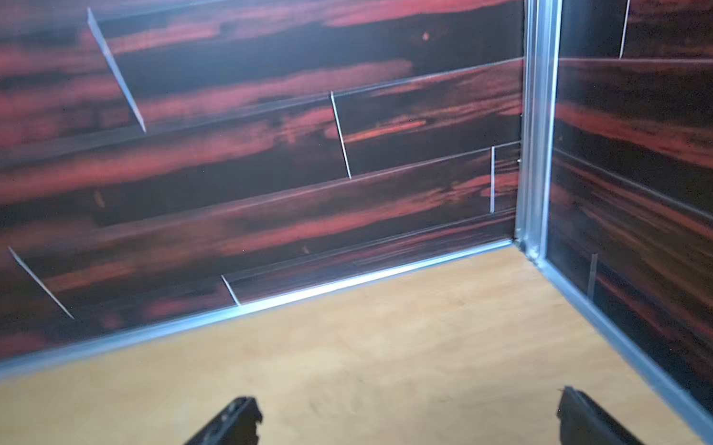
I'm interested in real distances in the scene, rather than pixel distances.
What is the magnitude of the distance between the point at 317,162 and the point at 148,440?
34.6 centimetres

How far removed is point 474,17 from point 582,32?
0.127 meters

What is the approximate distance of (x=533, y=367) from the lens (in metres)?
0.312

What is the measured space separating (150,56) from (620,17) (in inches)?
19.55

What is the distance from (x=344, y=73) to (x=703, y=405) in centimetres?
49.6

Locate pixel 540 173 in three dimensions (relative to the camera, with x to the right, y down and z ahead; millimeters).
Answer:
(280, -69, 456)

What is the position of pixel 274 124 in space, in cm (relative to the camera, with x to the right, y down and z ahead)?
(-10.1, -11.7, 43.4)

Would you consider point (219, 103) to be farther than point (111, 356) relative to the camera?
No

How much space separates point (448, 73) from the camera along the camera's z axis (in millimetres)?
423

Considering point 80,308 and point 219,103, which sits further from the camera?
point 80,308

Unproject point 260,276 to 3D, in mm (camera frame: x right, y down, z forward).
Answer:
(-149, 82, 542)

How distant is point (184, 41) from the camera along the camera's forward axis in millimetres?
387

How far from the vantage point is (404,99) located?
0.434 metres

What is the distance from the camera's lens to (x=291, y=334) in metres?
0.451

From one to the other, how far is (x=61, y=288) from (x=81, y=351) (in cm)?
9.5

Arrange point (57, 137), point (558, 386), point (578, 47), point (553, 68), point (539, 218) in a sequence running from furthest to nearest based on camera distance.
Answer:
point (539, 218)
point (57, 137)
point (553, 68)
point (578, 47)
point (558, 386)

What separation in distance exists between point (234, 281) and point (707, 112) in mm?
596

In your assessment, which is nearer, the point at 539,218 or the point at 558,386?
the point at 558,386

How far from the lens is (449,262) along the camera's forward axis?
511 millimetres

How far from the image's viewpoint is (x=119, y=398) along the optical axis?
423mm

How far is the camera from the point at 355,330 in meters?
0.427

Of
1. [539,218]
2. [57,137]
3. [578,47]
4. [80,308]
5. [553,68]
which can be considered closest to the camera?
[578,47]

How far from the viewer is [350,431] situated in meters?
0.309
